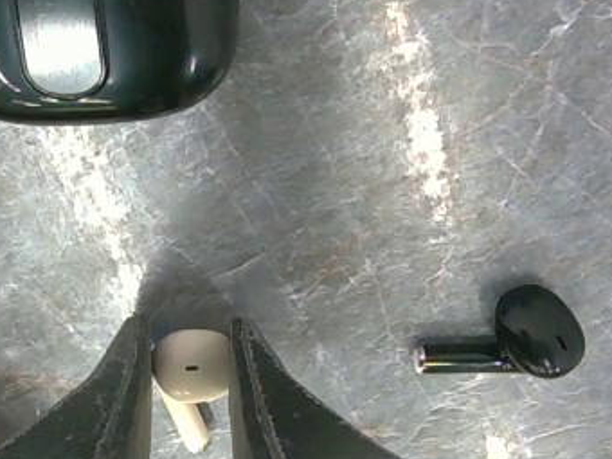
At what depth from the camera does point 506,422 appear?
16.1 centimetres

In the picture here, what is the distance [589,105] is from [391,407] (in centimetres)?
7.4

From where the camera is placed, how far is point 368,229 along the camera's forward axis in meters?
0.14

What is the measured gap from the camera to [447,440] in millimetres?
163

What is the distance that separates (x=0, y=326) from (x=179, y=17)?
83 millimetres

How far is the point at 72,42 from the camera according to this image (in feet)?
0.35

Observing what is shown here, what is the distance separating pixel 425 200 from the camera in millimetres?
141

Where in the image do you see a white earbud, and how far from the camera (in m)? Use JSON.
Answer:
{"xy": [189, 371], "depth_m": 0.142}

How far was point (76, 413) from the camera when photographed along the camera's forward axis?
0.09 metres

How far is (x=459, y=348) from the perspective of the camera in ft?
0.49

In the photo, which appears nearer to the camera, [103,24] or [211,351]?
[103,24]

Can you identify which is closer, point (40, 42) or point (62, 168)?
point (40, 42)

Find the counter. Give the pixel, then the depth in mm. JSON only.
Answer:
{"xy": [531, 74], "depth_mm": 133}

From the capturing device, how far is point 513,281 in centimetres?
14.8

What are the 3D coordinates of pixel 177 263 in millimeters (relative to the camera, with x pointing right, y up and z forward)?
(-27, -7, 145)

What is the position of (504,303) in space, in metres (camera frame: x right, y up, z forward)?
(0.039, -0.015, 0.145)

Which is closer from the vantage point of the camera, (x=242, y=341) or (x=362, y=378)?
(x=242, y=341)

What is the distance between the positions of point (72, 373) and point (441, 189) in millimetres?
89

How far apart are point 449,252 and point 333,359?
0.03m
